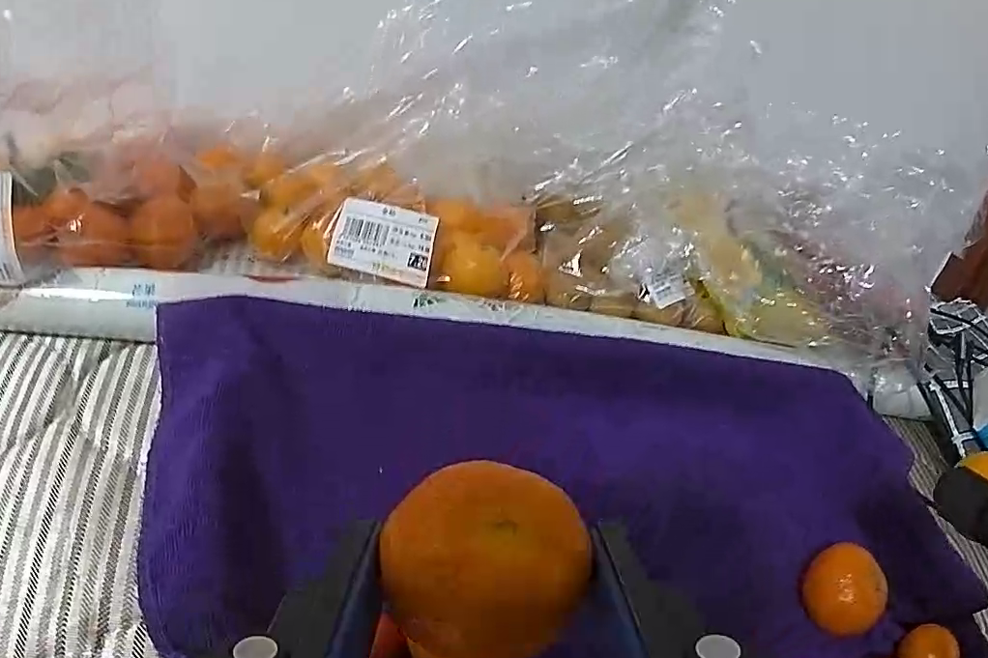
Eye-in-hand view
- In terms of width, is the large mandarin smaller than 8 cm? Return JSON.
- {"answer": true}
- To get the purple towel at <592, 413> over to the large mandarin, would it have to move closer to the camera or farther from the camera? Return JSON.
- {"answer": "closer"}
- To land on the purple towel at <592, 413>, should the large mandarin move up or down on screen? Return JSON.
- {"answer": "up"}
